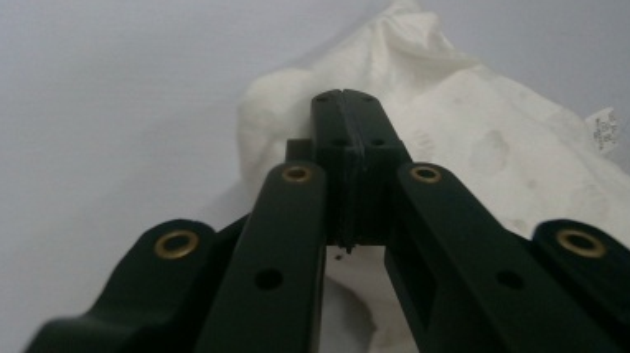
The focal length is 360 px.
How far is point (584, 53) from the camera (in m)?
0.212
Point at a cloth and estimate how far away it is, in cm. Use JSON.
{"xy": [475, 124], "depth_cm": 13.5}
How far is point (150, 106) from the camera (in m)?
0.136
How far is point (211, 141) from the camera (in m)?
0.135
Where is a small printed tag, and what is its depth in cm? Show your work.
Pixel: (601, 122)
Edges: (598, 113), (613, 148)
Span in the image = √((613 − 598)² + (148 − 113)²) = 38 px
Real span ≈ 2.0 cm
Distance = focal length × real span ÷ span in the image = 360 × 2.0 ÷ 38 = 18.9 cm
